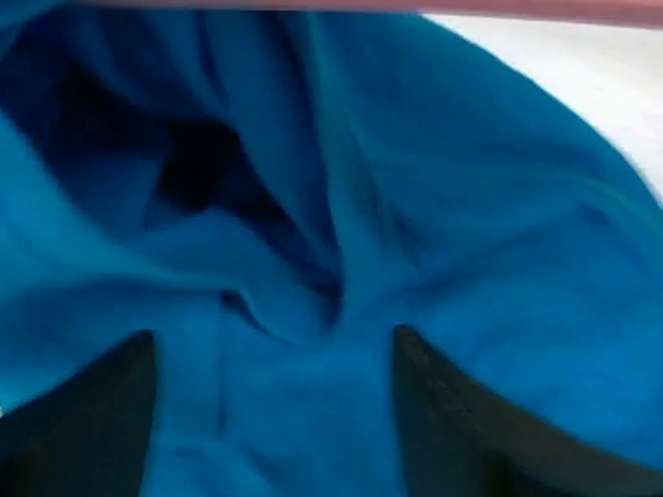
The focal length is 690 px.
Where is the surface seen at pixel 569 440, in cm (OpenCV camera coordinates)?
(2.9, 2.3, 8.5)

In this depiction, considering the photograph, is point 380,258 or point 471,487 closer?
point 471,487

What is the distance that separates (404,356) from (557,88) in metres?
0.17

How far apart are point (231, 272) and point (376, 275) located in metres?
0.05

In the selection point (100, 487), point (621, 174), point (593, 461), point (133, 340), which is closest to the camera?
point (593, 461)

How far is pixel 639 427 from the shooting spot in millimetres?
220

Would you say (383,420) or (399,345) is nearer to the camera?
(399,345)

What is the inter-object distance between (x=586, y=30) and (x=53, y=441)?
0.24m

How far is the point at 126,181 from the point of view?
21.1cm

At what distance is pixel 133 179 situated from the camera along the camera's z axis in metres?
0.21

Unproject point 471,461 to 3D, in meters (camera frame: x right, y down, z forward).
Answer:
(0.016, 0.024, 0.078)

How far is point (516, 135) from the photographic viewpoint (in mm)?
198

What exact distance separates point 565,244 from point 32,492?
182 mm

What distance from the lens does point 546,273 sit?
221 millimetres

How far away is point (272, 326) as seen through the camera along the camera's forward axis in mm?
224

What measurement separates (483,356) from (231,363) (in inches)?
3.20

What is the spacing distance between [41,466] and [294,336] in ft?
0.49

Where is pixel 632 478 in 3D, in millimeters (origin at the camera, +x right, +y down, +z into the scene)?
(29, 22, 68)

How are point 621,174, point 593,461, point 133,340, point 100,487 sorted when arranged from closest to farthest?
1. point 593,461
2. point 100,487
3. point 133,340
4. point 621,174

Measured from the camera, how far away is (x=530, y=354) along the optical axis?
222 mm

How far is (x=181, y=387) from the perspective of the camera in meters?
0.22

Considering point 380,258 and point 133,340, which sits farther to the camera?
point 380,258

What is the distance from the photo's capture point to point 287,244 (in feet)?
0.73
